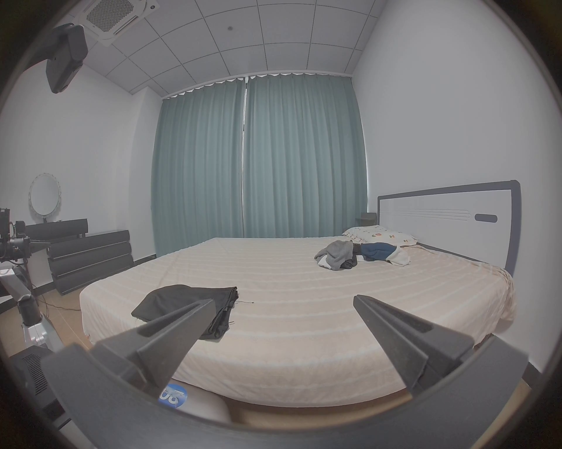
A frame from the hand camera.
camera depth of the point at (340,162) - 1.861 meters
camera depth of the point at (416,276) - 0.524 meters
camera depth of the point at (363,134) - 1.782 meters
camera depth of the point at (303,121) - 1.823 meters
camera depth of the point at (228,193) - 1.949 meters
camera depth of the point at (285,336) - 0.318 meters
